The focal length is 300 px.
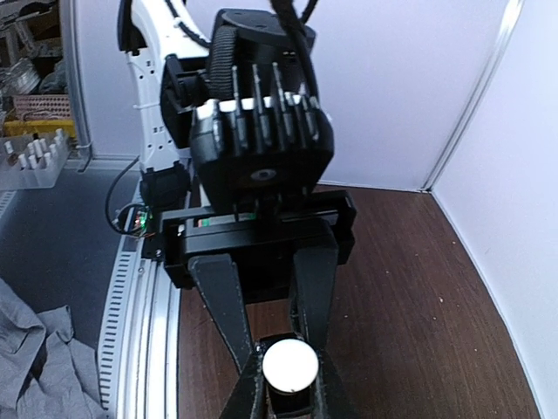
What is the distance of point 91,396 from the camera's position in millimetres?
291

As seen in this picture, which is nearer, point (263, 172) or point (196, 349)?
point (263, 172)

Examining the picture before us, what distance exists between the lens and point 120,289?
0.439m

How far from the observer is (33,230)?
46.3cm

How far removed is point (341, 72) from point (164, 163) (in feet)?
1.412

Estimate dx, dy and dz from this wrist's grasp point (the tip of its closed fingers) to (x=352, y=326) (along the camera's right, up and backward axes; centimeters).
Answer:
(12.1, -15.6, -39.2)

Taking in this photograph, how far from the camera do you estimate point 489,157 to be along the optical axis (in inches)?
25.66

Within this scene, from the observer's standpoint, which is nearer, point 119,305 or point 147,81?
point 147,81

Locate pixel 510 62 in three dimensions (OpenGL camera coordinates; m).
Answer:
(0.596, 0.380, -0.550)

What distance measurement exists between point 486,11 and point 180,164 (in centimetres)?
80.2

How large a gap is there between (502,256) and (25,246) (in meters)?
1.081

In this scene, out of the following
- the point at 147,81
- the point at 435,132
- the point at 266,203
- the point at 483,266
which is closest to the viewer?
the point at 266,203

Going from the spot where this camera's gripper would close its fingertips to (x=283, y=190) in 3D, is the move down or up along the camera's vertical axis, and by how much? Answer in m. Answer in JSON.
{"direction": "up", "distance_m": 0.060}

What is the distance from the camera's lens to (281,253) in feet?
0.444

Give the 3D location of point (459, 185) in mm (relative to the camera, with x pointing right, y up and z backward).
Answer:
(519, 65, -767)

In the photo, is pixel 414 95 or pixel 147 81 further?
pixel 414 95

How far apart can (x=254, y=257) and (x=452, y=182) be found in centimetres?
85.0

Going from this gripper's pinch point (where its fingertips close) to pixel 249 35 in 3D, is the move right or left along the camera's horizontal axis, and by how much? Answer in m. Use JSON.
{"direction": "left", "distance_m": 0.019}

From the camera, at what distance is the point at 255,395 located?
0.210 feet

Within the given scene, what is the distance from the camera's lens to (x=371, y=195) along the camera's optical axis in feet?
2.528

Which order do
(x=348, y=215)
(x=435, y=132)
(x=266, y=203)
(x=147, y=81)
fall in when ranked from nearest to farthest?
(x=266, y=203) → (x=348, y=215) → (x=147, y=81) → (x=435, y=132)

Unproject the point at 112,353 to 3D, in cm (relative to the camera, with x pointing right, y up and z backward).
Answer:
(-25.9, -22.1, -35.8)

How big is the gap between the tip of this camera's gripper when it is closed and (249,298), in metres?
0.076

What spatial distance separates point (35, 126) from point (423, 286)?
1078 millimetres

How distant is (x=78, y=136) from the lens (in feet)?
1.937

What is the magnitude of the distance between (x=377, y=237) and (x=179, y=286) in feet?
1.874

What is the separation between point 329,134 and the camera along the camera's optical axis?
0.230 ft
